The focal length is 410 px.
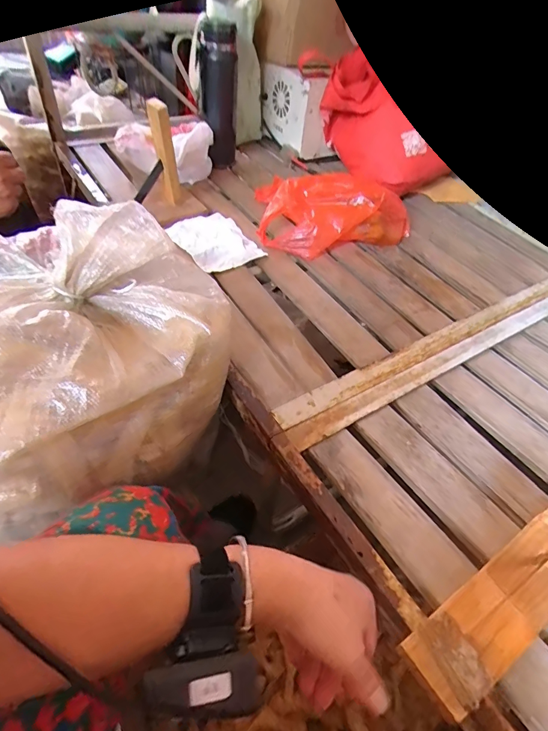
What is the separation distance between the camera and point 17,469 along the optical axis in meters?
0.347

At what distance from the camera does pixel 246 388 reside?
0.515m

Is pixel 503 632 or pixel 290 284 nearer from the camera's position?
pixel 503 632

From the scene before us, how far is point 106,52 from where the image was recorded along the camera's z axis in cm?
175.5

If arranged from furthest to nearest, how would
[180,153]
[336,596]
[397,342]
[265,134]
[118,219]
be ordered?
[265,134] → [180,153] → [397,342] → [118,219] → [336,596]

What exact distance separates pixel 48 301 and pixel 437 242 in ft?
2.348

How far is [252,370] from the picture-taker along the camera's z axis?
0.545m

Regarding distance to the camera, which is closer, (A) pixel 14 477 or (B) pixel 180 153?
(A) pixel 14 477

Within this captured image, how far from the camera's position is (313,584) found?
0.297m

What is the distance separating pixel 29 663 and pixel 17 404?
196 millimetres

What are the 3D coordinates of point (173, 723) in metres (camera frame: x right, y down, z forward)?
(-0.111, 0.397, 0.457)

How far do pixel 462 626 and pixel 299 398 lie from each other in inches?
11.25

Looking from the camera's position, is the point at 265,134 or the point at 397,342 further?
the point at 265,134

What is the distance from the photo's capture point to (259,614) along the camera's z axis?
11.02 inches

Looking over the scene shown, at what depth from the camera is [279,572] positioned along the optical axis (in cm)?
29.2

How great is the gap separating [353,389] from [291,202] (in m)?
0.385

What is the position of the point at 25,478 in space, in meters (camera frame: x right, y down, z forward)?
(-0.211, 0.096, 0.350)

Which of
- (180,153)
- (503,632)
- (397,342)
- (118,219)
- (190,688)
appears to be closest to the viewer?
(190,688)

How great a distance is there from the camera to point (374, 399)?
0.542 meters

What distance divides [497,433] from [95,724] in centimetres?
49.6

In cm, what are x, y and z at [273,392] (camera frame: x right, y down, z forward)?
(-0.1, 3.6, 53.8)

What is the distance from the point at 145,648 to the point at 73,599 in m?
0.055

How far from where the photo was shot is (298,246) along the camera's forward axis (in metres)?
0.721
